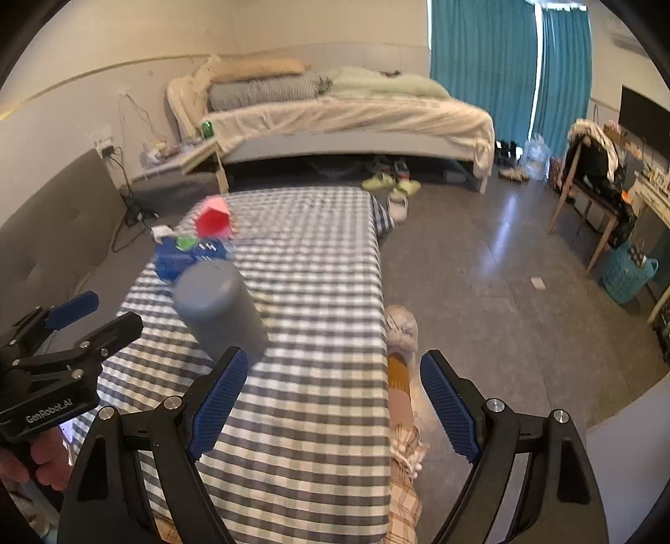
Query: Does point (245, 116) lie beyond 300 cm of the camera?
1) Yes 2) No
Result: 2
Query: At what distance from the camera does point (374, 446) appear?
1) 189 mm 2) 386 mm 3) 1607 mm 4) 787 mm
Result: 1
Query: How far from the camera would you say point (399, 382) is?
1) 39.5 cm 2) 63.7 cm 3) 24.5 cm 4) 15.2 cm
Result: 2
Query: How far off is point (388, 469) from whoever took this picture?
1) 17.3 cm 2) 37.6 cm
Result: 1
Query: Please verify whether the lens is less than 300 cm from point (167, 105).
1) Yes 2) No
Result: 1
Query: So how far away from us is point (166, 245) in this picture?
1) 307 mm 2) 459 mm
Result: 1
